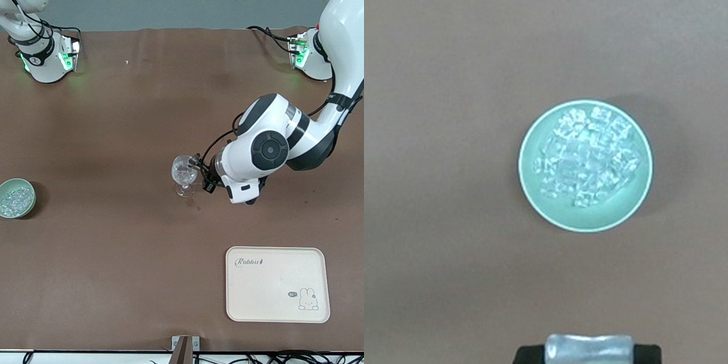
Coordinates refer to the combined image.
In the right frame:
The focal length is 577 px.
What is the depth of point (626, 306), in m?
0.660
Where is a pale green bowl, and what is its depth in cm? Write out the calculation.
Position in the image: (530, 169)
Endpoints: (519, 166), (653, 166)
Apparent size = 653 - 519 = 134 px
Real size ~ 13.9 cm
Depth = focal length * real size / apparent size = 577 * 13.9 / 134 = 59.9 cm
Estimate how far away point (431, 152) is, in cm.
63.5
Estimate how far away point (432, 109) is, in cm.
62.8
